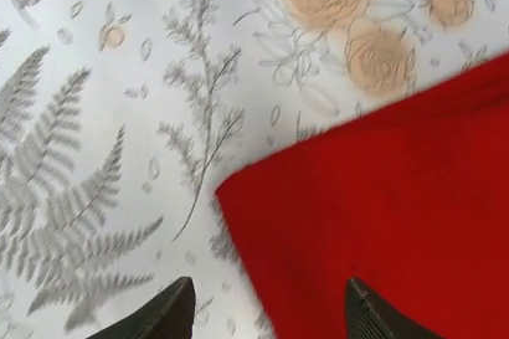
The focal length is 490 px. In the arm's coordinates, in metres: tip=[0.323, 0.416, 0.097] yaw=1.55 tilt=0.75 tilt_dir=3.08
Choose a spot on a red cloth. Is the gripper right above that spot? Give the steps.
Red cloth: pixel (497, 200)
Spot straight below the gripper: (263, 246)
Offset right in the picture ~ 0.107 m
Offset up in the picture ~ 0.021 m
Picture right, in the arm's axes = (cos(yaw), sin(yaw)) = (cos(1.55), sin(1.55)) = (0.021, 1.000)
Picture up, in the arm's axes = (-sin(yaw), cos(yaw)) = (-1.000, 0.021)
Move = offset right * picture right + offset up * picture up = 0.107 * (0.021, 1.000) + 0.021 * (-1.000, 0.021) = (-0.019, 0.107) m
Target = tip + move = (0.323, 0.416) + (-0.019, 0.107) = (0.304, 0.523) m
Distance to move = sqrt((-0.019)**2 + 0.107**2) = 0.109 m
Lined up (within 0.02 m)? 0.109 >= 0.02, so no
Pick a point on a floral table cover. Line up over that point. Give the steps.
Floral table cover: pixel (80, 73)
Spot straight below the gripper: (263, 246)
Offset right in the picture ~ -0.080 m
Offset up in the picture ~ 0.075 m
Picture right, in the arm's axes = (cos(yaw), sin(yaw)) = (cos(1.55), sin(1.55)) = (0.021, 1.000)
Picture up, in the arm's axes = (-sin(yaw), cos(yaw)) = (-1.000, 0.021)
Move = offset right * picture right + offset up * picture up = -0.080 * (0.021, 1.000) + 0.075 * (-1.000, 0.021) = (-0.077, -0.078) m
Target = tip + move = (0.323, 0.416) + (-0.077, -0.078) = (0.246, 0.338) m
Distance to move = sqrt((-0.077)**2 + (-0.078)**2) = 0.110 m
Lined up already (within 0.02 m)? 0.110 >= 0.02, so no
